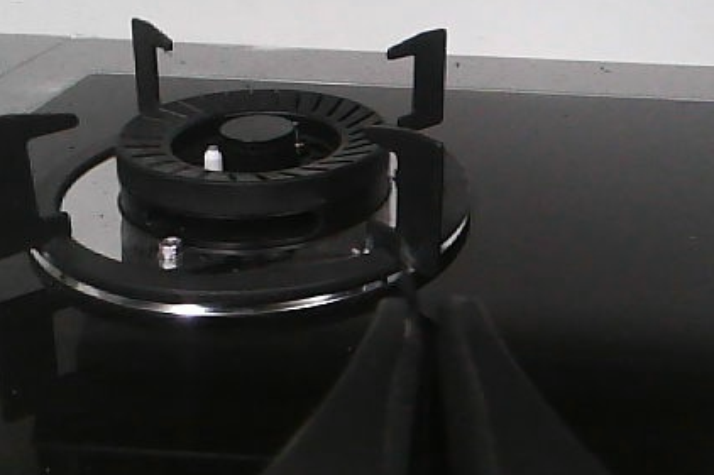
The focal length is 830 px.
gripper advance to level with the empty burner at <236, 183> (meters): 0.173
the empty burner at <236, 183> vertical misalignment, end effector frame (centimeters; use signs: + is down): 5.2
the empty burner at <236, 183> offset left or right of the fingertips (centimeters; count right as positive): -6.6
